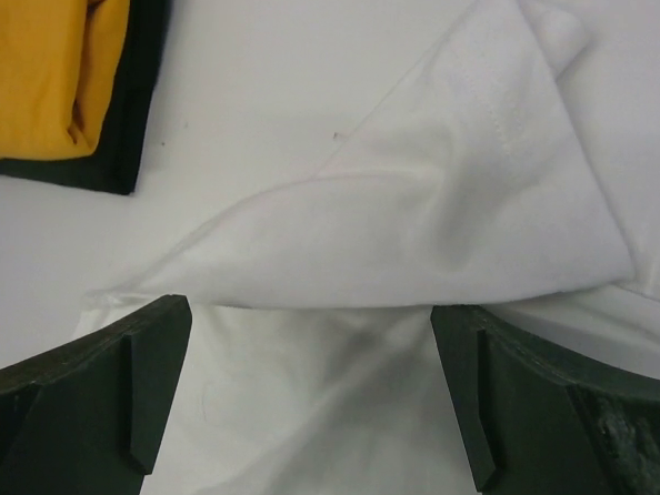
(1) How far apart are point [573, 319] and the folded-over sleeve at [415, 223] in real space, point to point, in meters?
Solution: Roughly 0.057 meters.
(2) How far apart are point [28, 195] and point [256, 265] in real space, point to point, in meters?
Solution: Roughly 0.262 meters.
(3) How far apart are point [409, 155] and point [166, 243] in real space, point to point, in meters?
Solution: Roughly 0.147 meters.
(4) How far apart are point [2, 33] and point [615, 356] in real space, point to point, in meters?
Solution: Roughly 0.346 meters.
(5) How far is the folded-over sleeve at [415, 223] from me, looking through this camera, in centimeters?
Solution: Roughly 15.2 centimeters.
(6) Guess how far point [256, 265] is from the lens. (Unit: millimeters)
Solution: Roughly 183 millimeters.
